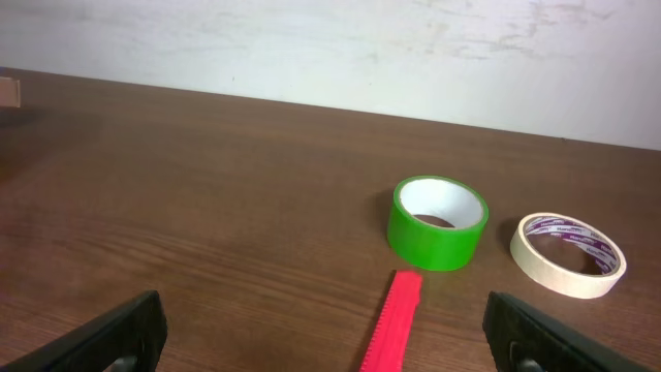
Which side of the green tape roll located at 437,248 is the white tape roll located at 581,285 not on, right or left? -> left
Suppose the white tape roll located at 581,285 stays put and the green tape roll located at 437,248 is blown toward it. Would the green tape roll located at 437,248 drift to the right in the photo? -> yes
